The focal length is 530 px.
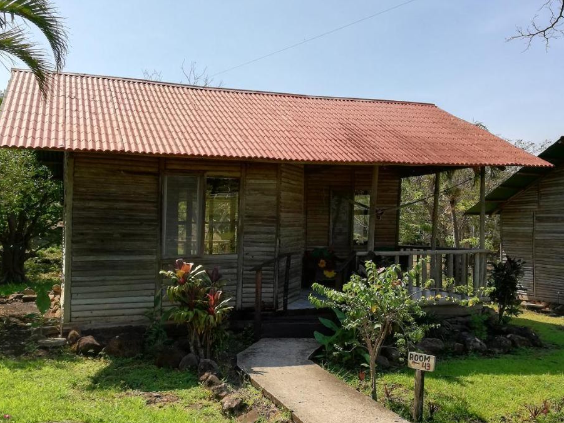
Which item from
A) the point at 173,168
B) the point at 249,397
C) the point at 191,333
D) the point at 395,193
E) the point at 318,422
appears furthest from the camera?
the point at 395,193

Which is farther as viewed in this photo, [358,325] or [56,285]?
[56,285]

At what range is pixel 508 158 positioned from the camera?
10542 mm

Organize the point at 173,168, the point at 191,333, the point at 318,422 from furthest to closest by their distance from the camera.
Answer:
the point at 173,168
the point at 191,333
the point at 318,422

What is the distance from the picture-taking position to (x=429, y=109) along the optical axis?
14439 millimetres

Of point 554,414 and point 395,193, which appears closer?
point 554,414

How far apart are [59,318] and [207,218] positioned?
3378 mm

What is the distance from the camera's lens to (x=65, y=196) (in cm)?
879

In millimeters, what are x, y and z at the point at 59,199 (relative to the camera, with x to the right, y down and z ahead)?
(-6790, -363, 16649)

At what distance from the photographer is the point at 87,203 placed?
8829 mm

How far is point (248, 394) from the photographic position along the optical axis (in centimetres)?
658

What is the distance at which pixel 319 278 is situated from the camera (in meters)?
11.9

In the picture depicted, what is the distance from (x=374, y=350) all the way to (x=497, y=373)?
2.74m

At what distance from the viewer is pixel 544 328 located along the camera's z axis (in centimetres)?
1227

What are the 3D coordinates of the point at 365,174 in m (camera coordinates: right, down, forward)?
(2.07, -0.91, 13.13)

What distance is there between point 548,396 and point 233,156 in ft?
19.1

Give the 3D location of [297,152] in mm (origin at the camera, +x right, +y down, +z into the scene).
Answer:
(286, -1060, 9648)

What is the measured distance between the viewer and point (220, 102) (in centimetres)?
1213

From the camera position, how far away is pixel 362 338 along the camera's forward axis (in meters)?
7.75

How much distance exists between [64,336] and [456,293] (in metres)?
7.43

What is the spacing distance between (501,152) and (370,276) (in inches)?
233

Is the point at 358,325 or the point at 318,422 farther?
the point at 358,325

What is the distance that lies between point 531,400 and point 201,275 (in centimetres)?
506
